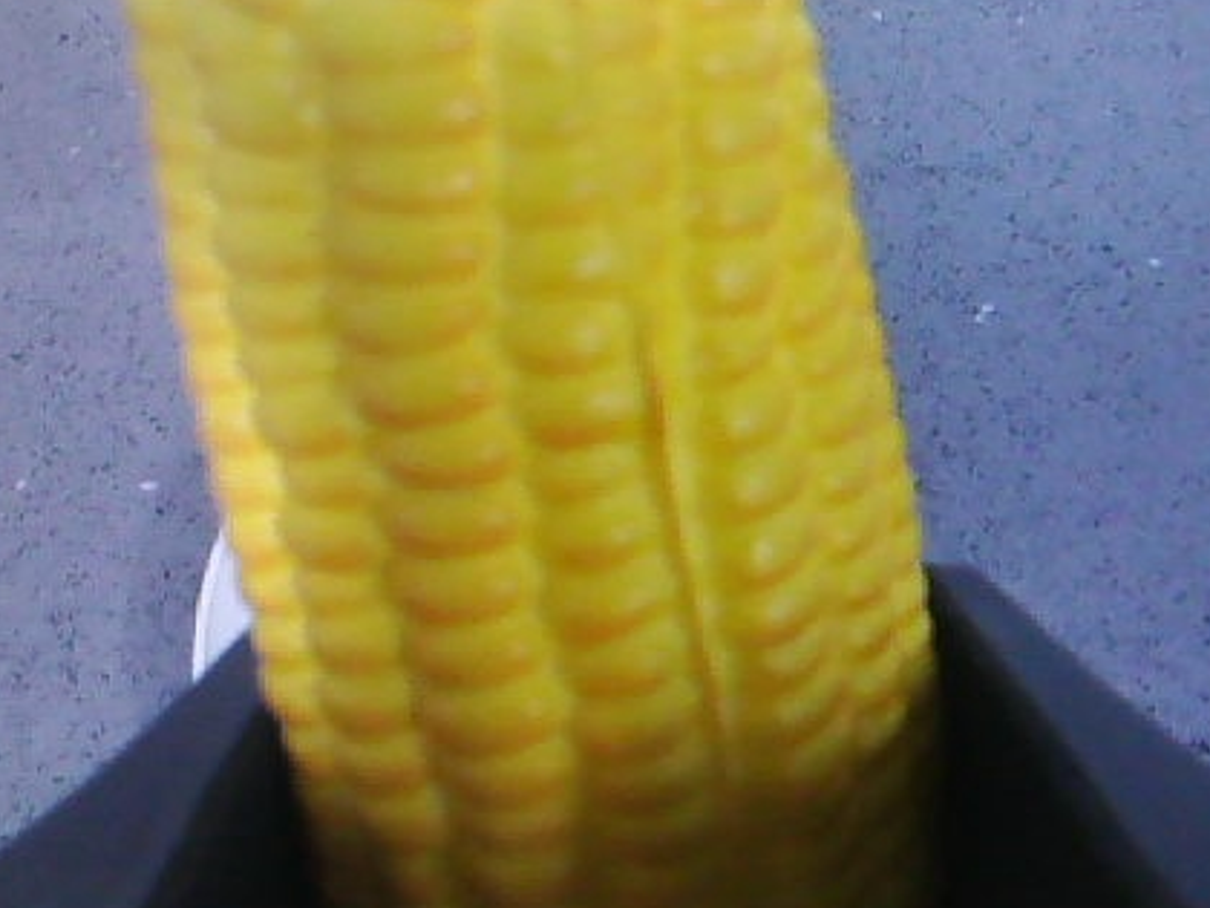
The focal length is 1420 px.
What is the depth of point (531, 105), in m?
0.078
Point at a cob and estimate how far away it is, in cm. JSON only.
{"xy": [514, 237], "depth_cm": 7.9}
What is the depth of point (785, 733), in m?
0.089
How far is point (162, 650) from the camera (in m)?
0.406
